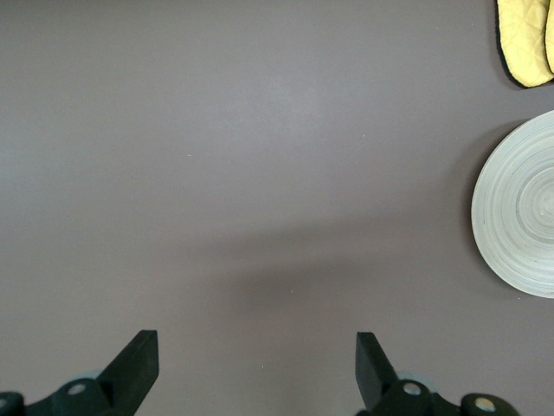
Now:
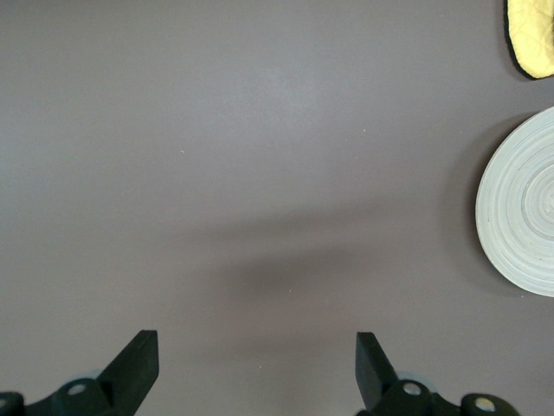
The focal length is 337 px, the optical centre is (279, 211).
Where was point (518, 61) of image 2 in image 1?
[510, 70]
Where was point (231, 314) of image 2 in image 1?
[234, 313]
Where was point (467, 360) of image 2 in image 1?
[466, 362]
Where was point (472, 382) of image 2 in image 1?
[472, 383]
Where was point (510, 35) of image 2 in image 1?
[502, 46]
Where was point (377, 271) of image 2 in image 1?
[377, 272]
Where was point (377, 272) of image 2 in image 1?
[377, 273]
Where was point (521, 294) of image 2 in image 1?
[518, 295]
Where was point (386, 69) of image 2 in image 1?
[384, 78]
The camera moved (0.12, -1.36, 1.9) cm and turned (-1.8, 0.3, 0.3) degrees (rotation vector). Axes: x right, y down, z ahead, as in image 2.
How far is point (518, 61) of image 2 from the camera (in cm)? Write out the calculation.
Same point in image 1: (510, 70)
Lens distortion: small
With the camera's turn undone = (510, 70) rotated by (1.8, -0.3, -0.3) degrees = (510, 57)
Disparity in x = 510 - 518 = -8 px, too small to triangulate
Depth ≈ 47.5 cm
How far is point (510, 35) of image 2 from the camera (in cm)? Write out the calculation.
Same point in image 1: (502, 46)
Lens distortion: small
With the camera's turn undone = (502, 46) rotated by (1.8, -0.3, -0.3) degrees = (502, 32)
Disparity in x = 502 - 510 = -8 px, too small to triangulate
Depth ≈ 46.8 cm
